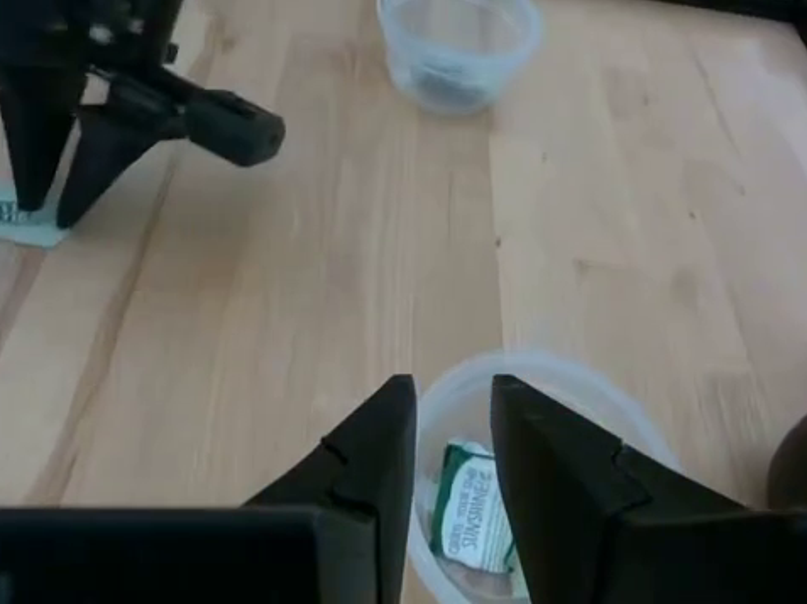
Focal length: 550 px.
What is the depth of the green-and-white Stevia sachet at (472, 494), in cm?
21.9
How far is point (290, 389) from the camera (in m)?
0.254
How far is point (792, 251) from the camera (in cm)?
34.9
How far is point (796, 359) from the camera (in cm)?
30.4
